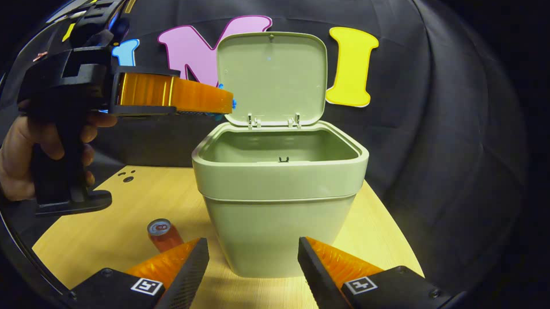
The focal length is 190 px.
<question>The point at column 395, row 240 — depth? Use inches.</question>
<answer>14</answer>
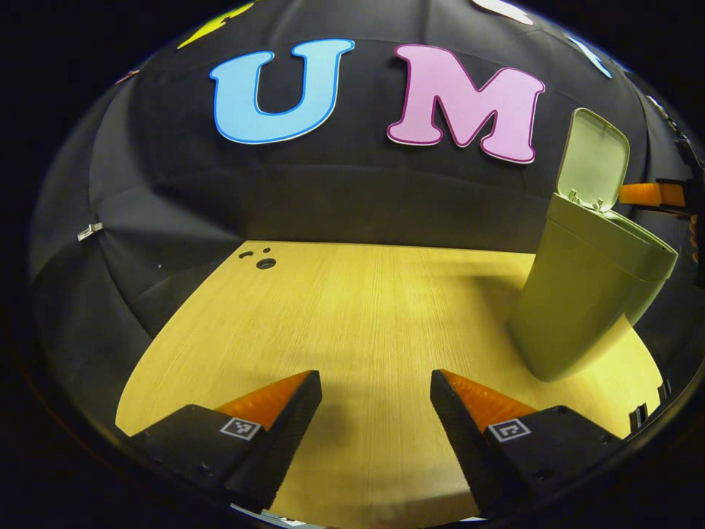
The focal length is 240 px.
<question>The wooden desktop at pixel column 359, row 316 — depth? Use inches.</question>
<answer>17</answer>
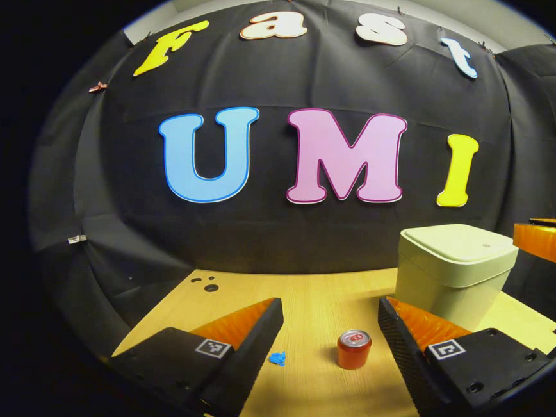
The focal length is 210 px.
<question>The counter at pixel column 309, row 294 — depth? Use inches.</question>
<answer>23</answer>
